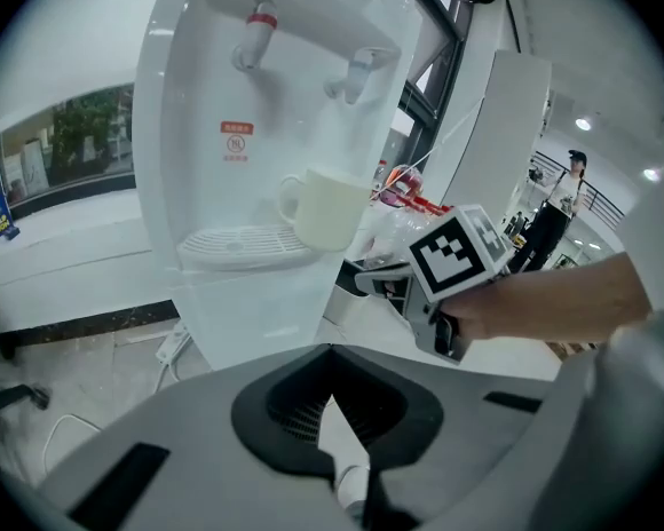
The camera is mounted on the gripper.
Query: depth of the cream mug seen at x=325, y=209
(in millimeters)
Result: I'd estimate 185 mm.
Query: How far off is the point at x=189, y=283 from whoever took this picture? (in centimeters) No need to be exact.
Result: Maybe 19 cm.
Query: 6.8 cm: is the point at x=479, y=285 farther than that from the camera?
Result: yep
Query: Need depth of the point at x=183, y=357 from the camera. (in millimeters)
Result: 399 mm or so.
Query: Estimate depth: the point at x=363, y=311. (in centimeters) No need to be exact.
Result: Its depth is about 78 cm.
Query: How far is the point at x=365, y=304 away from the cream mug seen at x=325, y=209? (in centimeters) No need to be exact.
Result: Around 70 cm, point to point.
